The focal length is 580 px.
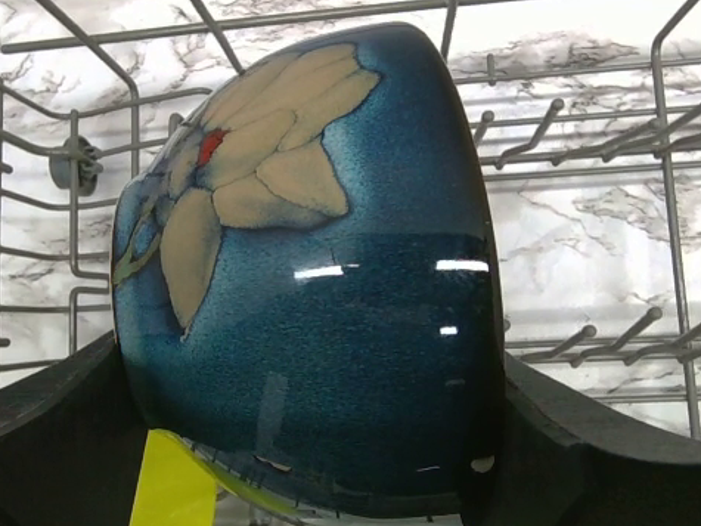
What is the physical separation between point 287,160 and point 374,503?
0.201ft

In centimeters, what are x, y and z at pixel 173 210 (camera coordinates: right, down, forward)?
(-3.4, -1.0, 10.9)

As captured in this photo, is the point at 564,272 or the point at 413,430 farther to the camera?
the point at 564,272

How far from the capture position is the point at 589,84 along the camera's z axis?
0.348m

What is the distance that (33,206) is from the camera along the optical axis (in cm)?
36.8

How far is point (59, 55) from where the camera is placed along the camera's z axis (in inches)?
15.00

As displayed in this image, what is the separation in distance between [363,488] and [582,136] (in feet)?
0.988

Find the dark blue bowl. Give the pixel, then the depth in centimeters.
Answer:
[322, 278], 9.5 centimeters

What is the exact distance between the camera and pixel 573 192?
340mm

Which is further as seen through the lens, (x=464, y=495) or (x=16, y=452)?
(x=464, y=495)

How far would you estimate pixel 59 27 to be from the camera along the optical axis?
38.4 centimetres

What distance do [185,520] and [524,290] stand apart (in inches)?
8.47

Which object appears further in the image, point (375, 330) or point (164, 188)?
point (164, 188)

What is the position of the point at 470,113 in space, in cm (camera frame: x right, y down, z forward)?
(7.2, -9.1, 35.2)

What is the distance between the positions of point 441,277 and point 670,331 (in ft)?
0.940

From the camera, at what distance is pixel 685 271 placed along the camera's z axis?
330 millimetres

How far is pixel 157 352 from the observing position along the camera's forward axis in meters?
0.105

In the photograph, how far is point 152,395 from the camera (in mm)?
109
